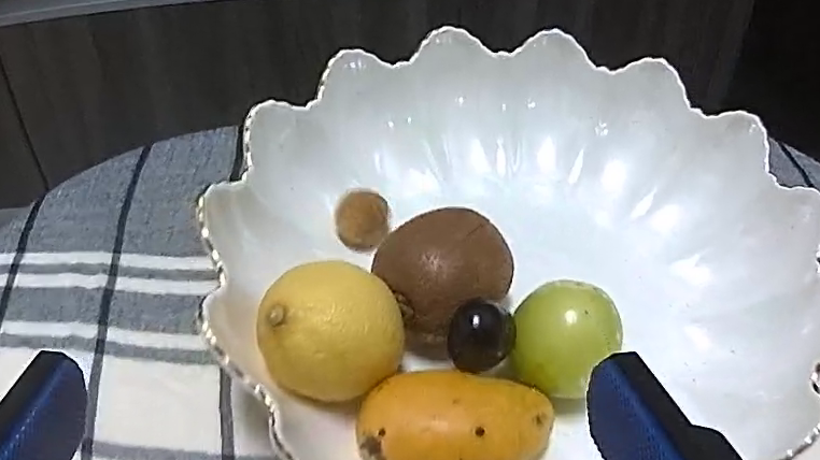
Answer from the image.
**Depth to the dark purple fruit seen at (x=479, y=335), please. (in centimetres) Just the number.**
23.9

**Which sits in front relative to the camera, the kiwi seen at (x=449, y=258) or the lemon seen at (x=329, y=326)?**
lemon

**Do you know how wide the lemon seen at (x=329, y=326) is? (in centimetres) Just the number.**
5.4

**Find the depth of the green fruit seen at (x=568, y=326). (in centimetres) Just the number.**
24.0

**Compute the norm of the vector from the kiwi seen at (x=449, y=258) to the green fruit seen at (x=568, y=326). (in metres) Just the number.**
0.056

